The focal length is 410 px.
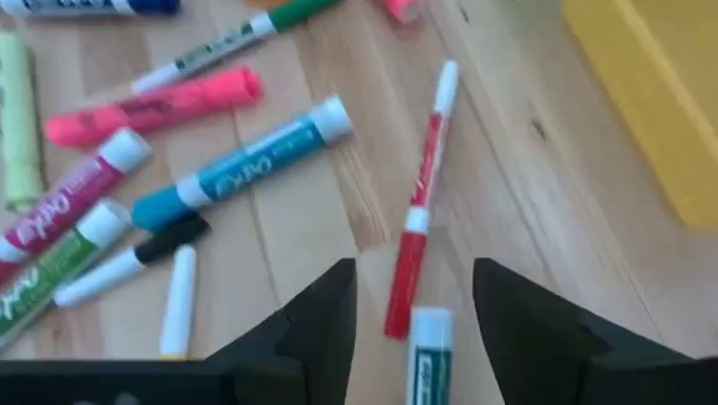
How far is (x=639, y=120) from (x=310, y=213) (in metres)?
0.154

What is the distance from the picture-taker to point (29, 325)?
22.0cm

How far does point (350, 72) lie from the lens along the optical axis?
22.2cm

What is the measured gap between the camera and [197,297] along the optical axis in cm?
20.5

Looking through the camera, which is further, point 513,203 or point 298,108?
point 298,108

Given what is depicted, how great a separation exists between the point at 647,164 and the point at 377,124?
12.8cm

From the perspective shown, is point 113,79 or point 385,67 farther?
point 113,79

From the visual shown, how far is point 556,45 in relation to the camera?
0.203 meters

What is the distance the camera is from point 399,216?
7.74 inches

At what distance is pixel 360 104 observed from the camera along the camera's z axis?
0.709 ft

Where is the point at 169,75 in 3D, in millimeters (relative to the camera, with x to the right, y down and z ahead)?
(-109, -73, 237)

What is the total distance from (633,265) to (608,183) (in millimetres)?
38

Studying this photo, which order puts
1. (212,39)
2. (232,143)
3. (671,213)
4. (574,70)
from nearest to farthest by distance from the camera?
(671,213), (574,70), (232,143), (212,39)

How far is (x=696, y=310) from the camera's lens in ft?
0.531

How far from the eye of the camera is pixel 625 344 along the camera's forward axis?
6.0cm

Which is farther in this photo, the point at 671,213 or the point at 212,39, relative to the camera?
the point at 212,39

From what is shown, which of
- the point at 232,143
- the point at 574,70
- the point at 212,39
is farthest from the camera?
the point at 212,39

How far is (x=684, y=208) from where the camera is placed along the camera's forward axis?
16.1 centimetres

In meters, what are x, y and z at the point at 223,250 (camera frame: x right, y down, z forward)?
(-0.069, 0.024, 0.210)

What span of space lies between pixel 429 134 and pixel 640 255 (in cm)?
10.8

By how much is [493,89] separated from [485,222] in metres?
0.069

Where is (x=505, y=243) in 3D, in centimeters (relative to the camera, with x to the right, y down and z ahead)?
(6.7, 1.9, 18.4)

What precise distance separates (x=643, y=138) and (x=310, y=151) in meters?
0.152
